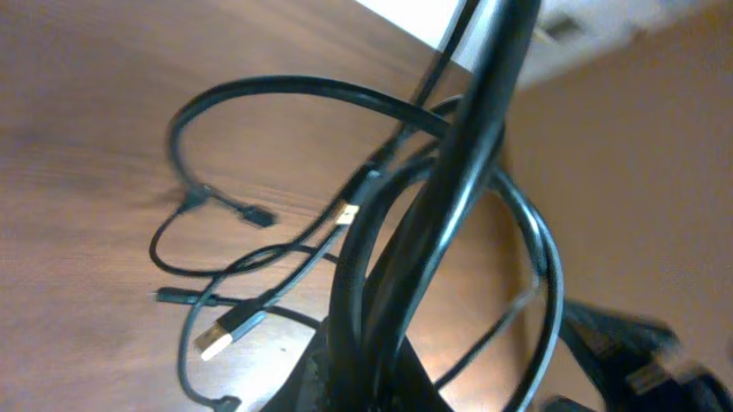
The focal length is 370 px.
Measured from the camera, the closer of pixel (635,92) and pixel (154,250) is pixel (154,250).
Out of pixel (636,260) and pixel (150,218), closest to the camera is pixel (150,218).
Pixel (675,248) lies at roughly 0.700 metres from the camera.
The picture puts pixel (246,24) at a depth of 0.515 metres.
